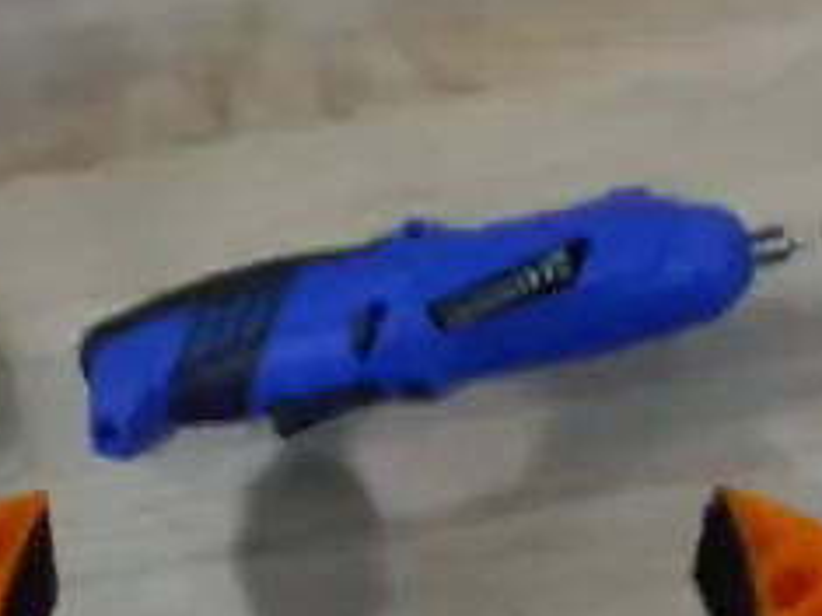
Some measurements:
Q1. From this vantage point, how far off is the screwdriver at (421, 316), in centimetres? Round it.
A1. 35

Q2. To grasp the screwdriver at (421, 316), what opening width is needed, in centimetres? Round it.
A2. 5

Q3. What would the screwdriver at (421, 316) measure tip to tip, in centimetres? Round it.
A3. 20

